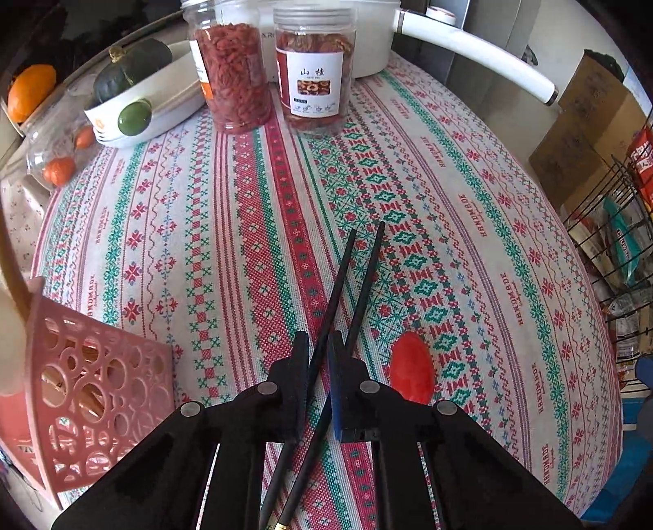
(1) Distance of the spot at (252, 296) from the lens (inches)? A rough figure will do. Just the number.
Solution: 6
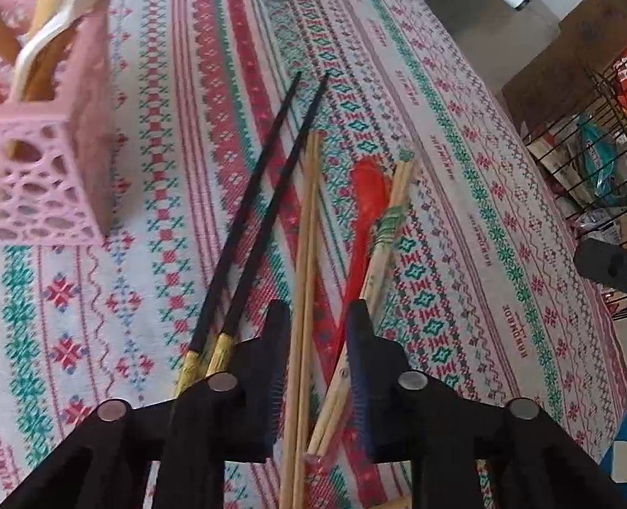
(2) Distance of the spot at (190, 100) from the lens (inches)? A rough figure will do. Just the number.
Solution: 8
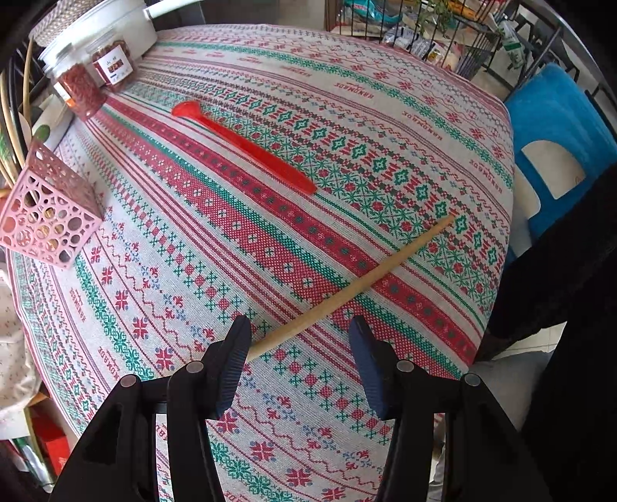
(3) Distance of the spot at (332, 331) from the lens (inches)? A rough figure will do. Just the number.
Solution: 5
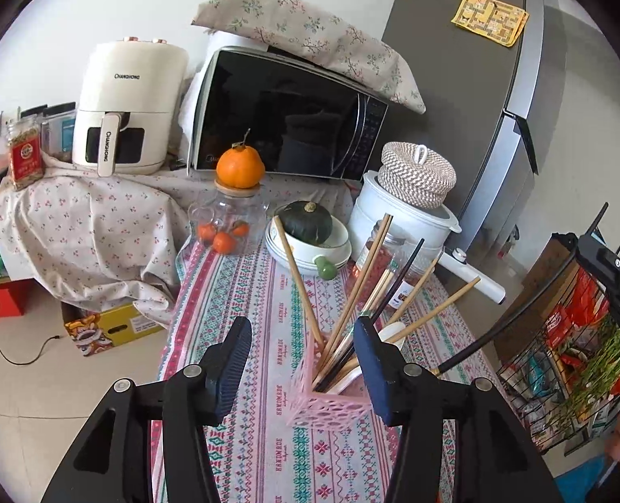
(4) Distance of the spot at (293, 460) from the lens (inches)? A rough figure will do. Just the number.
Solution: 8
